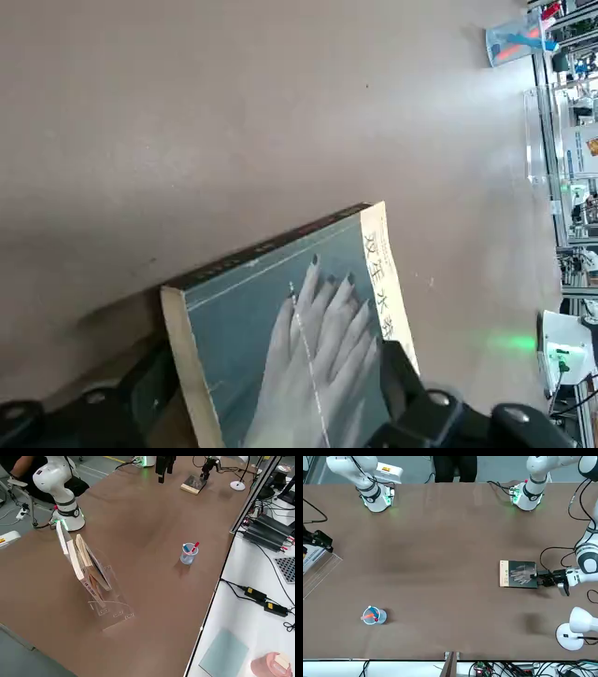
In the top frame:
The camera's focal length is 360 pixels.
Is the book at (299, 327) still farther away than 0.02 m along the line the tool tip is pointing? yep
